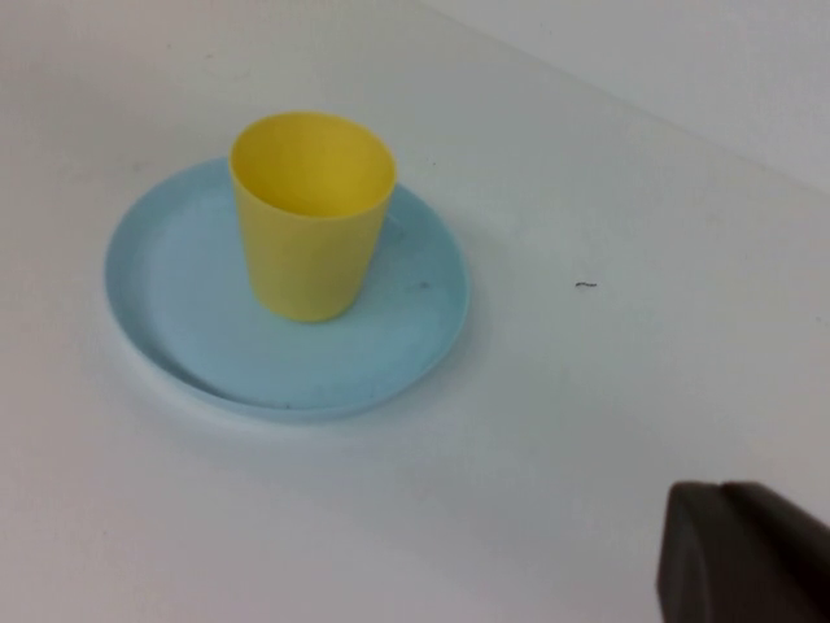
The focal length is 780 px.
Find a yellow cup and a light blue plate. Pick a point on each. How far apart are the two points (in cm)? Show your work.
Yellow cup: at (313, 174), depth ≈ 39.5 cm
Light blue plate: at (183, 304), depth ≈ 40.4 cm
Difference across the image ≈ 9.4 cm
Depth difference = 40.4 - 39.5 = 0.9 cm
Straight-line distance = √(difference across the image² + depth difference²) = √(9.4² + 0.9²) = 9.4 cm
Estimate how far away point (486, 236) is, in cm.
47.1
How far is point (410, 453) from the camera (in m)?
0.374
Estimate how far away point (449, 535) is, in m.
0.352
